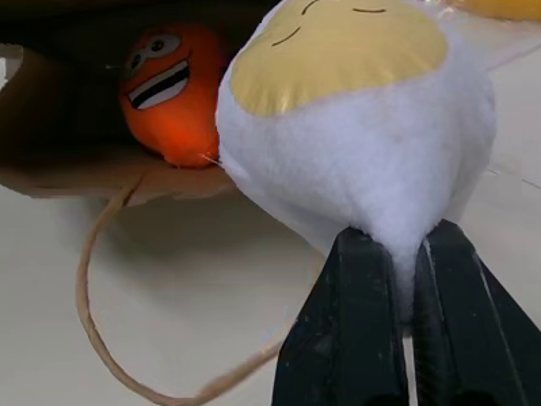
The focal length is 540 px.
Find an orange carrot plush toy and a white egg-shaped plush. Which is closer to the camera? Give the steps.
Orange carrot plush toy: at (175, 67), depth ≈ 26.2 cm
White egg-shaped plush: at (355, 117), depth ≈ 9.6 cm
Depths: 9.6 < 26.2
Closer: white egg-shaped plush
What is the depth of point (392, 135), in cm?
9.3
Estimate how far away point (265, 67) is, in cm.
11.9
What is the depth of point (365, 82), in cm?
10.0
